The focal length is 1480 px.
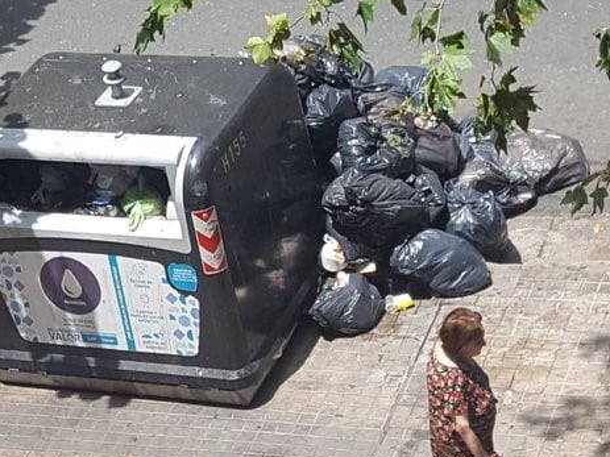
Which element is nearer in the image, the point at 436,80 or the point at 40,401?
the point at 436,80

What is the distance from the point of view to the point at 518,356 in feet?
27.0

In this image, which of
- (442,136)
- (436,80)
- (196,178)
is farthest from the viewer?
(442,136)

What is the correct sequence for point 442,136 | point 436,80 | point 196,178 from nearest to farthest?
1. point 436,80
2. point 196,178
3. point 442,136

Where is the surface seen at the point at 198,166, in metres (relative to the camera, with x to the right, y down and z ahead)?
(-0.55, -0.32, 7.57)

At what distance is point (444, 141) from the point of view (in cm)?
952

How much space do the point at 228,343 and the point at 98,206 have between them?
104 cm

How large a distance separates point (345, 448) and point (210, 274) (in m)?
1.16

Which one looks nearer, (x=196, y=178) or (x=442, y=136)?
(x=196, y=178)

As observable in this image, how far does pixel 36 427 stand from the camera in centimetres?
834

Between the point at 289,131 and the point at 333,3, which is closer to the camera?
the point at 333,3

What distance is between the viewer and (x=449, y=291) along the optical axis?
8.80 m

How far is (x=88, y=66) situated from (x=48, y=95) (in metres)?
0.40

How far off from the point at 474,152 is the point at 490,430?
3380 millimetres

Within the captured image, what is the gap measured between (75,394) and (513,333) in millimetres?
2543

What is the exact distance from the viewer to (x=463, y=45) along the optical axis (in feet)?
18.8

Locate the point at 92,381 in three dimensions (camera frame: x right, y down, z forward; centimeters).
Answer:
(-122, 88, 846)

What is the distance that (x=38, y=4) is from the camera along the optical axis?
537 inches

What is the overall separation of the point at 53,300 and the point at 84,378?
0.52m

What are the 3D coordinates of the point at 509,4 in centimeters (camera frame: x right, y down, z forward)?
(75, -83, 548)

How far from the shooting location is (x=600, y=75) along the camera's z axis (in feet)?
35.9

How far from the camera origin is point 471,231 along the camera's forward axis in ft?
29.2

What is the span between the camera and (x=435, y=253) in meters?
8.68
